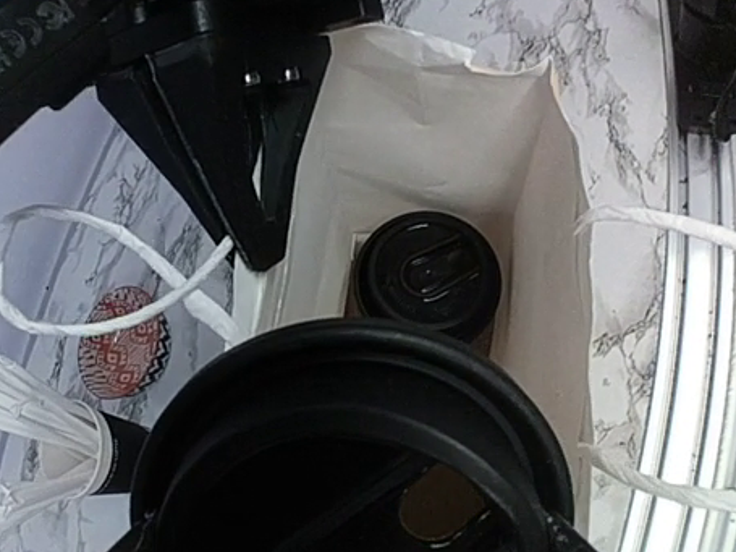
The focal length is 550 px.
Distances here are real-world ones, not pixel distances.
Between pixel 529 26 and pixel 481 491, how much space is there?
1.803 feet

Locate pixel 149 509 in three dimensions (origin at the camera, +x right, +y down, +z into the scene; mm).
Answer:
(-38, 41, 85)

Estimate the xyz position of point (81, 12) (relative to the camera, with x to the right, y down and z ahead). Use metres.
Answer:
(-0.058, -0.054, 0.091)

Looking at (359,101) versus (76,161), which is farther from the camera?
(76,161)

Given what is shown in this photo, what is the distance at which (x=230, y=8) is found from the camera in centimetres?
13.1

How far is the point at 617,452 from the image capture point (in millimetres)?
358

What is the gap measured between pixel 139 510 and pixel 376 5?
0.152m

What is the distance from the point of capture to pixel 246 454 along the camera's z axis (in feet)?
0.254

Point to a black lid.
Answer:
[350, 463]

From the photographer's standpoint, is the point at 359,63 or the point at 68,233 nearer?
the point at 359,63

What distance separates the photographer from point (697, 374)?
1.165 ft

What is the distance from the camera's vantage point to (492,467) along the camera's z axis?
75 millimetres

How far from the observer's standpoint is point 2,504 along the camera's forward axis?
11.14 inches

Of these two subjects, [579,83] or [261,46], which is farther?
[579,83]

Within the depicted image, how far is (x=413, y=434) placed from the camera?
0.247 ft

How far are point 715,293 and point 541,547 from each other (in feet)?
1.249

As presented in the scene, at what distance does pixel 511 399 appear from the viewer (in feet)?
0.298

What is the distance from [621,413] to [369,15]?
335 mm

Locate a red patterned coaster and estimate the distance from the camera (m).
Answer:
(131, 345), 0.546 m
